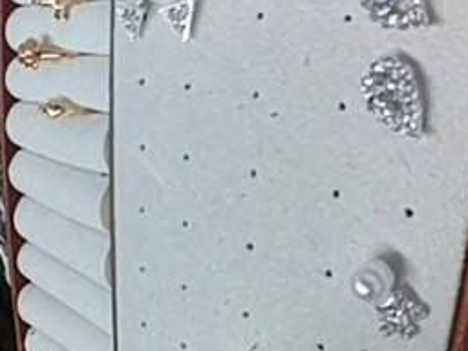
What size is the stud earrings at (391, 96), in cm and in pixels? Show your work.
Actual size: about 1.2 cm
Edge pixels: (386, 55), (397, 133)
Apparent size = sqrt((397 - 386)^2 + (133 - 55)^2) = 79 px
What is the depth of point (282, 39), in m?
0.102
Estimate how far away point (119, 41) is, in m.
0.135
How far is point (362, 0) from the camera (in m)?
0.088
